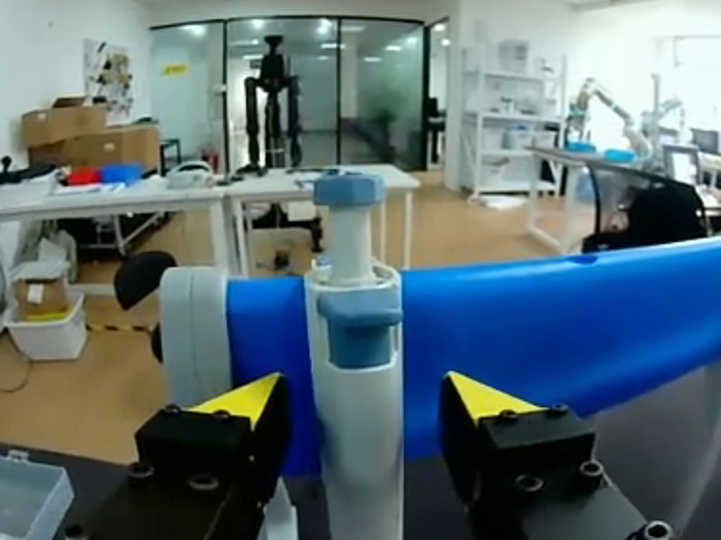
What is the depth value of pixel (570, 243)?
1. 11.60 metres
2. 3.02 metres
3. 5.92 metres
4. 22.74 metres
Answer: 2
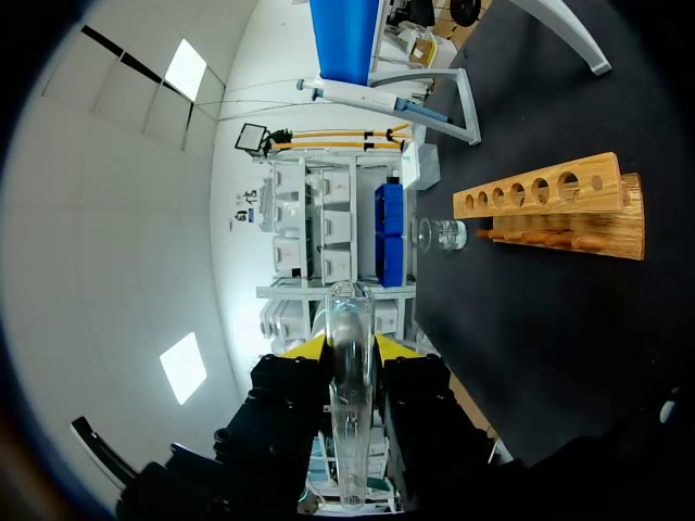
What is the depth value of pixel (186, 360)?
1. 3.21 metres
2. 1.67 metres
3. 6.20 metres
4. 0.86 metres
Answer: 2
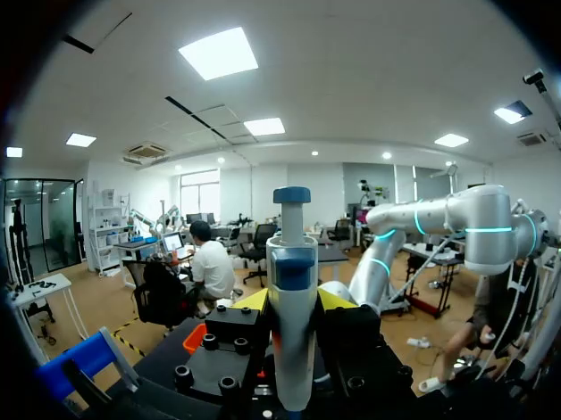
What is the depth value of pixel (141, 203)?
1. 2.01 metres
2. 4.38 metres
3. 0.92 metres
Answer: 2
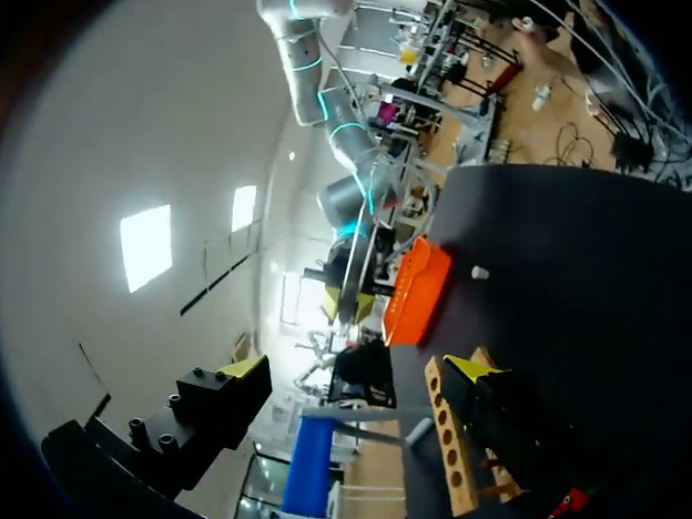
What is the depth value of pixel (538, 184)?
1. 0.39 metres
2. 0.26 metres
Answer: 2
